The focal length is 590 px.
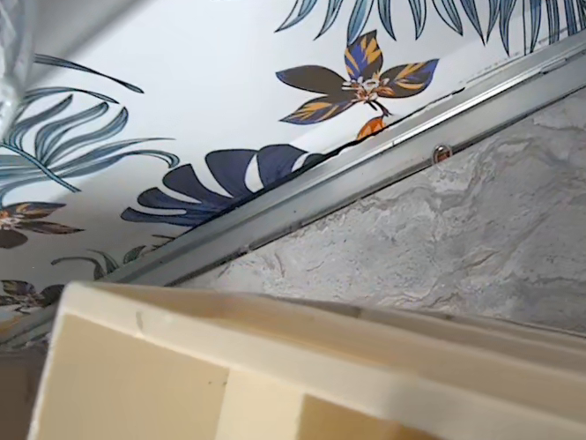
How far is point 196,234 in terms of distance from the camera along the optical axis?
24.80 inches

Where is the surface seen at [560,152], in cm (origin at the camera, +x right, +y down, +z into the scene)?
(18.0, -4.3, 37.3)

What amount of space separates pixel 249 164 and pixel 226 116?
77 mm

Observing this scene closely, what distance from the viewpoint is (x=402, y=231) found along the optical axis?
457 mm

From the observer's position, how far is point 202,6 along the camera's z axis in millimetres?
366

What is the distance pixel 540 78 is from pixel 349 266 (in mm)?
205

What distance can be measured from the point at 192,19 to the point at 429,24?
14.5cm

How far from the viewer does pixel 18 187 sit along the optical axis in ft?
1.835

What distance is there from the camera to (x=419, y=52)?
0.412m

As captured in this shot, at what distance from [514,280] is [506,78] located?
143 mm

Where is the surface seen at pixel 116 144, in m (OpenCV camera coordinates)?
(-0.123, -0.056, 0.507)

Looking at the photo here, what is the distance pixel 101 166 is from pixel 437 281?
0.924ft

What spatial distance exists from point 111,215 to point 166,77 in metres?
0.219

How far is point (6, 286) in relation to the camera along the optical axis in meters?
0.759

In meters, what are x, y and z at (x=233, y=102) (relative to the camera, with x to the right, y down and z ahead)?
(-0.039, -0.081, 0.465)

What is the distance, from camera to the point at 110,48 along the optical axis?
0.401 metres

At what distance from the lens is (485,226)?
1.332ft

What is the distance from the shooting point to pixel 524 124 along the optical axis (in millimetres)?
396
